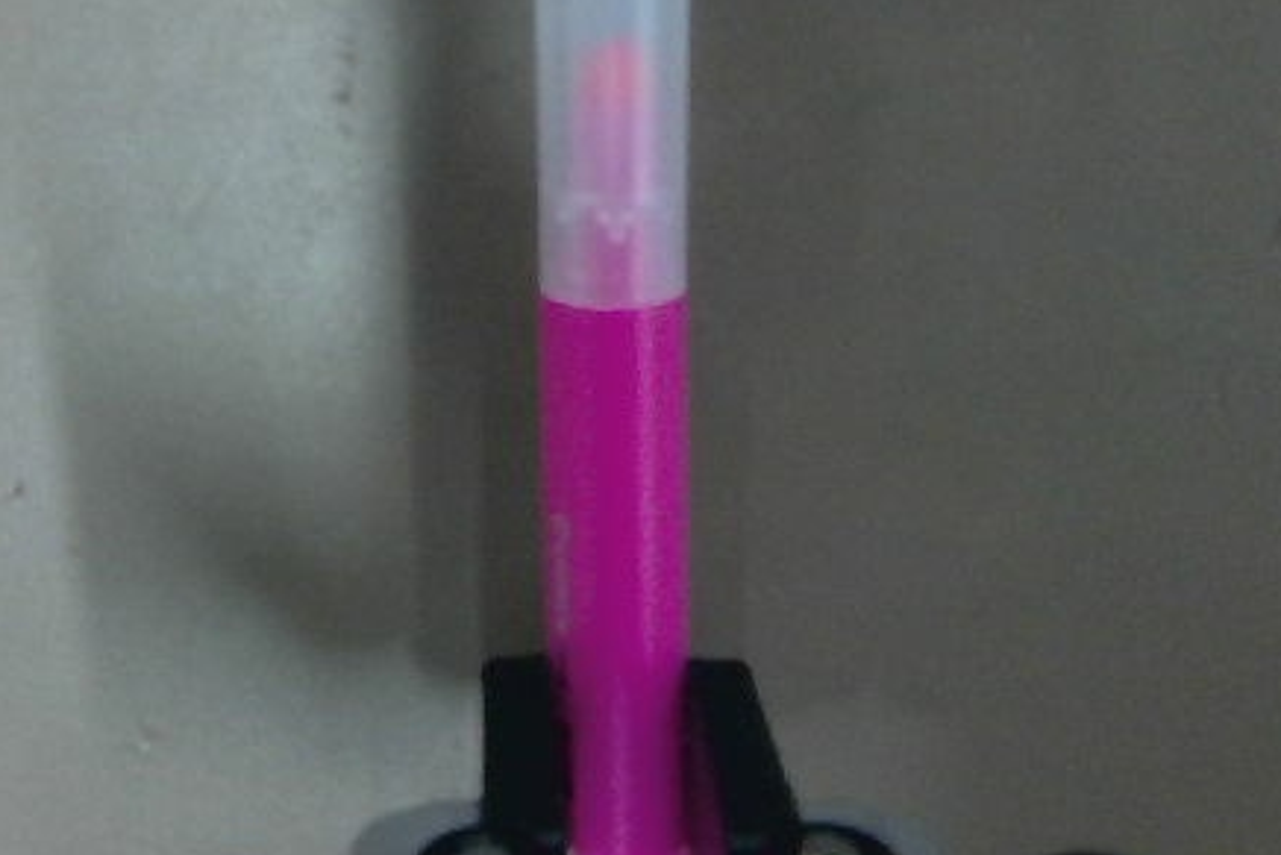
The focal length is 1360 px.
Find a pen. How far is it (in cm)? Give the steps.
Location: (609, 1)
Edge pixels: (545, 452), (686, 452)
Apparent size = 686 - 545 = 141 px
Actual size ≈ 1.5 cm
Depth = focal length * actual size / apparent size = 1360 * 1.5 / 141 = 14.5 cm
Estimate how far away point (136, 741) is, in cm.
15.9
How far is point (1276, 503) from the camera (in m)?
0.156
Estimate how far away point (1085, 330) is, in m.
0.152
